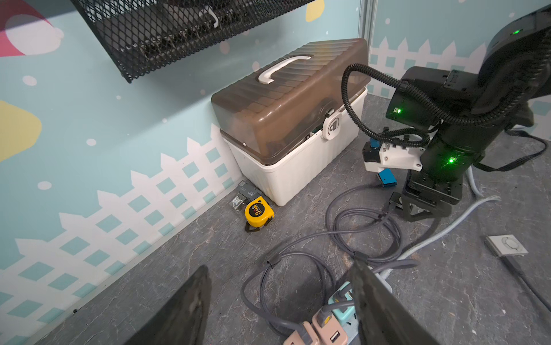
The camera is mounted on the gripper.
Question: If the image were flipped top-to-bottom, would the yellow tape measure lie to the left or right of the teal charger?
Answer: left

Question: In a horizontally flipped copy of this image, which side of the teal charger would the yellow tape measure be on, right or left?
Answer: right

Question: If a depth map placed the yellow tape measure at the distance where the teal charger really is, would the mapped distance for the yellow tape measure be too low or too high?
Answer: too low

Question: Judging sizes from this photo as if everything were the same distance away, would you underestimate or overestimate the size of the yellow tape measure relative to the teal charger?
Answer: underestimate

